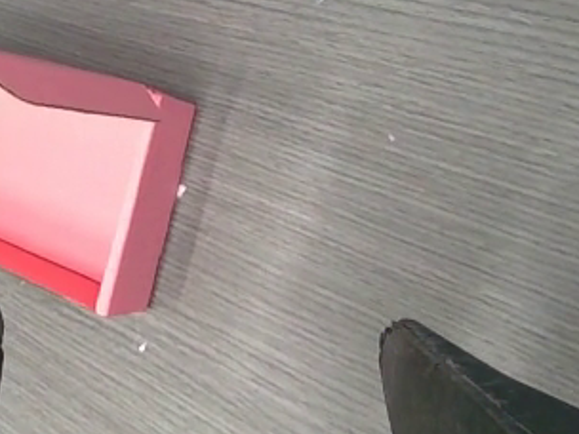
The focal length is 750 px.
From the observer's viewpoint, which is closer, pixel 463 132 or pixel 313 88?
pixel 463 132

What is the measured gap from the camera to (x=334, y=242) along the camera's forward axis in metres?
0.246

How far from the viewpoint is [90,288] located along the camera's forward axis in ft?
0.925

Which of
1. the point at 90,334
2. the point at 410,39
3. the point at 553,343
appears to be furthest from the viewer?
the point at 90,334

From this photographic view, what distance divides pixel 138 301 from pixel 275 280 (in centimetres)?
5.4

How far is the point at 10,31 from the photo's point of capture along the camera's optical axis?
0.319m

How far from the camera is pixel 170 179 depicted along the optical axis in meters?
0.269

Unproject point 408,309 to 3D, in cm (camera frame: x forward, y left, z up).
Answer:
(23.4, -3.6, -2.8)

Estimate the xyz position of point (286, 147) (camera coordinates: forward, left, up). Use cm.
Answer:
(25.5, 0.1, 2.3)

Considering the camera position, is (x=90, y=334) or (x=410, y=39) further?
(x=90, y=334)

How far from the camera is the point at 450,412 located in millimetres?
111

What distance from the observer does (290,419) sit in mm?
251

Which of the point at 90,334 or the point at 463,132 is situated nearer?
the point at 463,132

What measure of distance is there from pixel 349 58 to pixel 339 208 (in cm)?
4.8

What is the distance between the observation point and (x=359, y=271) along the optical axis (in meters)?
0.242

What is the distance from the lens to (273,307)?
0.256m

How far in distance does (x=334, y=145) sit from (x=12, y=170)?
0.494ft

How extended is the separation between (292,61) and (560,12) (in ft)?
0.273

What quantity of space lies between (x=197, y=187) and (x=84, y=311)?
0.241 ft

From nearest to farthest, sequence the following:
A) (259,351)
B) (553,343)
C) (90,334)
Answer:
(553,343)
(259,351)
(90,334)

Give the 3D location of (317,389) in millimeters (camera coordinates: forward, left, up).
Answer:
(247, -9, -57)

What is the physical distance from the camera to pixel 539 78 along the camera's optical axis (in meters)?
0.219

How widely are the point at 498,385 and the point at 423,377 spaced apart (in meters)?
0.019
